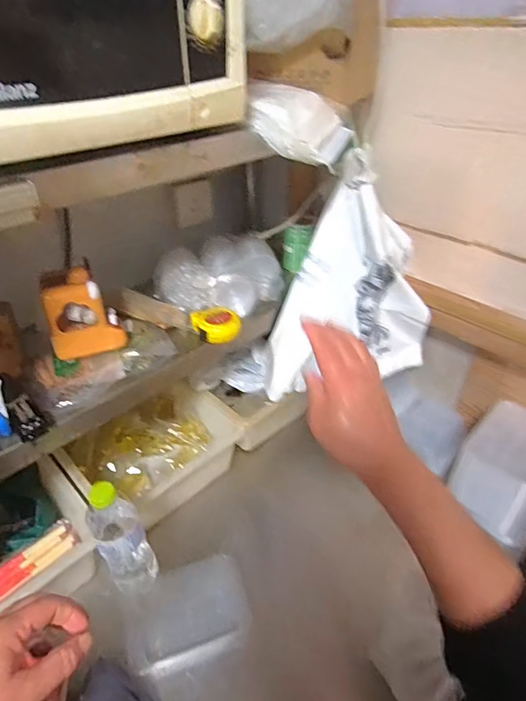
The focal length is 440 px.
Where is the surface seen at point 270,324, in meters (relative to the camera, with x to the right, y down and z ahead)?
(0.014, -0.047, 0.778)

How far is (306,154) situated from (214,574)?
617 millimetres

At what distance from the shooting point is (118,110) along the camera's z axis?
0.411 metres

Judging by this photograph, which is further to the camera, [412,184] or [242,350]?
[242,350]

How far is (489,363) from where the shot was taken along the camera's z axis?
872 millimetres

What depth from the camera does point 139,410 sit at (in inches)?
35.85

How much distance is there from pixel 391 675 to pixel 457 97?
776 millimetres

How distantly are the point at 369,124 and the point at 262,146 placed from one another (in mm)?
231

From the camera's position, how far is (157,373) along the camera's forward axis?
0.645 metres

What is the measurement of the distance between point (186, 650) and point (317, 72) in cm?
81.2

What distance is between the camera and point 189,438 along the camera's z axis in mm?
858

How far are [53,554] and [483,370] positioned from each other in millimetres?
844

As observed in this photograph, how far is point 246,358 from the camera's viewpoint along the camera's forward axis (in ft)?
2.916

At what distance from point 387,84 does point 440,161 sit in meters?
0.142

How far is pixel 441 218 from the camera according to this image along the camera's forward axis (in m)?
0.728

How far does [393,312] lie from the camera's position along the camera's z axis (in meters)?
0.773

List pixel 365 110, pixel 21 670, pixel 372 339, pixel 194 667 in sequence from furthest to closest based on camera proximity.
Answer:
pixel 372 339, pixel 365 110, pixel 194 667, pixel 21 670

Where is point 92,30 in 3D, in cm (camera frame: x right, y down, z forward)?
(-20.4, -38.3, 52.3)

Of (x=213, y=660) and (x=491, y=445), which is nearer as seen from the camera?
(x=213, y=660)

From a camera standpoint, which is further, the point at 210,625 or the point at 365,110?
the point at 365,110

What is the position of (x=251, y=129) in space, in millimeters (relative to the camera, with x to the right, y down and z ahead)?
(-15, -281, 556)

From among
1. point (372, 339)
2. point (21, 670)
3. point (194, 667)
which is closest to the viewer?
point (21, 670)

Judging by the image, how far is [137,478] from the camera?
0.823 m
